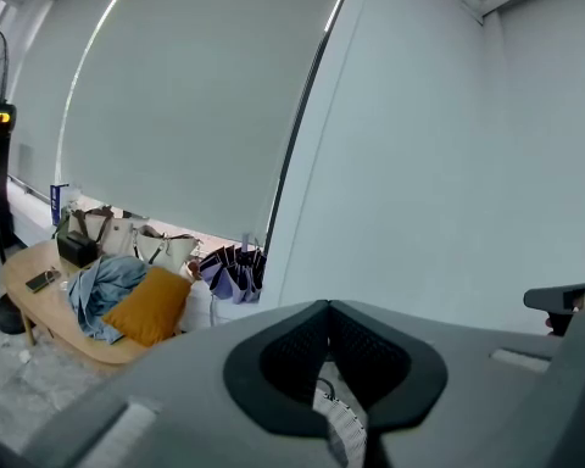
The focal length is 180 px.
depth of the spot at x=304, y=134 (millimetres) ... 668
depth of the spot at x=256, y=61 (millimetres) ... 684
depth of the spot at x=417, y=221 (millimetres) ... 787
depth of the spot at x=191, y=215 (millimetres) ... 935
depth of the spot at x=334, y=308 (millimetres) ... 100
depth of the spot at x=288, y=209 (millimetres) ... 756
